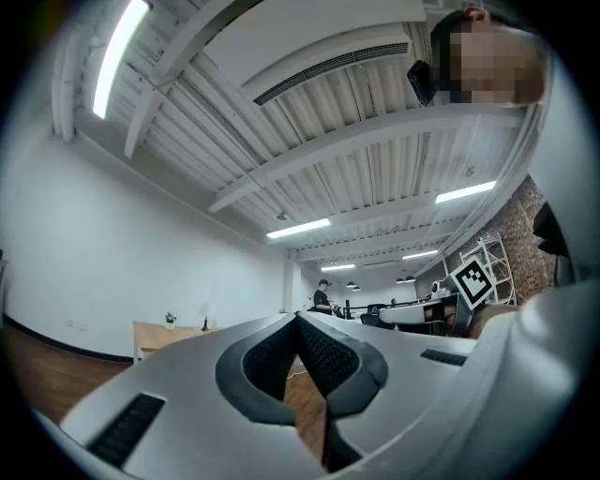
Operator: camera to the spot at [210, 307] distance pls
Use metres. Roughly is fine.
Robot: 1.31 m
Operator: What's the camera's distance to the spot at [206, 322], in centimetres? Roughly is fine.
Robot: 128 cm
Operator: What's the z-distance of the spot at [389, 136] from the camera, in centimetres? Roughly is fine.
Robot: 102 cm
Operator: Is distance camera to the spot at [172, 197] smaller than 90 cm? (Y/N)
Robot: N
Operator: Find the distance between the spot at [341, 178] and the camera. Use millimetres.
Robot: 1848 mm
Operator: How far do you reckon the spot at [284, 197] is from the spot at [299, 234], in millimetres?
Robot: 951 mm
